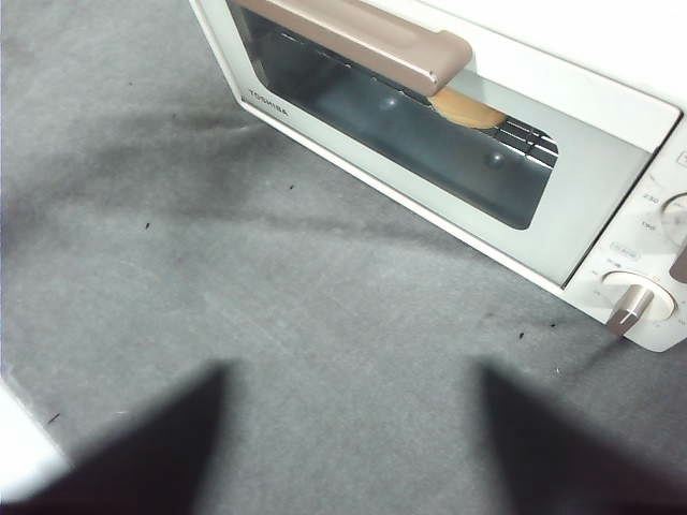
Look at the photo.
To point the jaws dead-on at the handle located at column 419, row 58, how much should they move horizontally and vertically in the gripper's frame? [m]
right by 0.026 and up by 0.076
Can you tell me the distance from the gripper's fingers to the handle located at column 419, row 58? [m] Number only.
0.132
